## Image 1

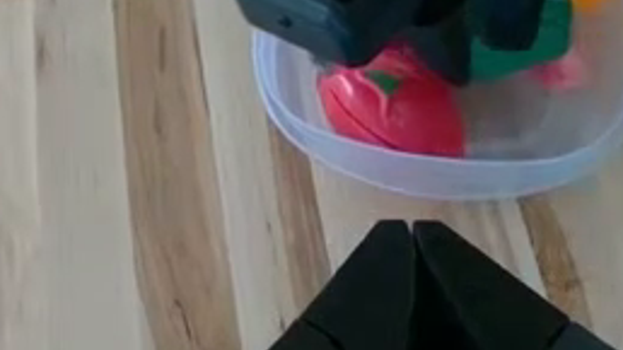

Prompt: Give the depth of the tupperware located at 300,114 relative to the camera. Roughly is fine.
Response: roughly 378 mm

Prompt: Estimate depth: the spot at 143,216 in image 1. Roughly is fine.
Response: roughly 371 mm

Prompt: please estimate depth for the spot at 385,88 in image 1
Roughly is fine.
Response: roughly 331 mm

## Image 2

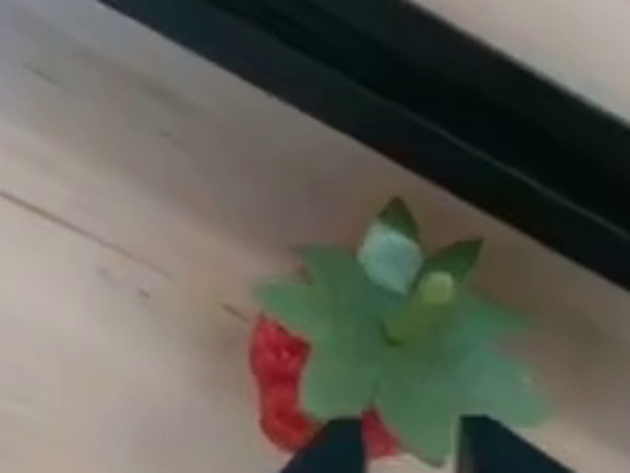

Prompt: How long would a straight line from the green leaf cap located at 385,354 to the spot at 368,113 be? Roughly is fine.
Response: roughly 36 mm

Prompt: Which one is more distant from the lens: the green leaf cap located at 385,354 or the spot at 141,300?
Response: the spot at 141,300

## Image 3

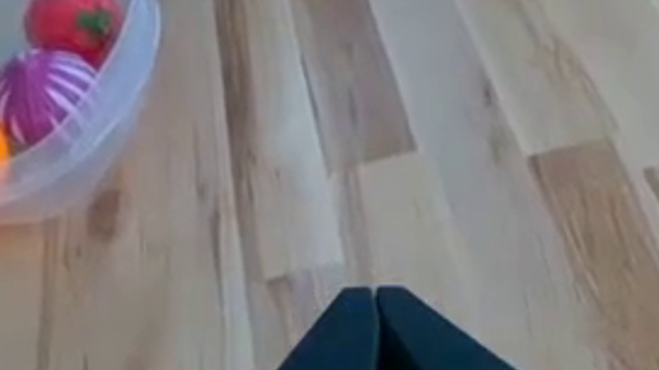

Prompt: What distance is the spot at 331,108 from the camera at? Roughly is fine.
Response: roughly 398 mm

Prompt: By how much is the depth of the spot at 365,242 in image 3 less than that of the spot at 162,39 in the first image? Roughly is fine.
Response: 61 mm

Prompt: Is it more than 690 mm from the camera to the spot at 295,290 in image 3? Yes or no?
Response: no

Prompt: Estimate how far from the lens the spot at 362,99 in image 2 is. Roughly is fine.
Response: roughly 134 mm

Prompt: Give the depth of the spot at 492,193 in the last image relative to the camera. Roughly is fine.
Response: roughly 348 mm

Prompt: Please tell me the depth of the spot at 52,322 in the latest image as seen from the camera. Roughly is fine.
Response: roughly 343 mm

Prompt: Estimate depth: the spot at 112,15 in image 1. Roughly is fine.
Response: roughly 413 mm

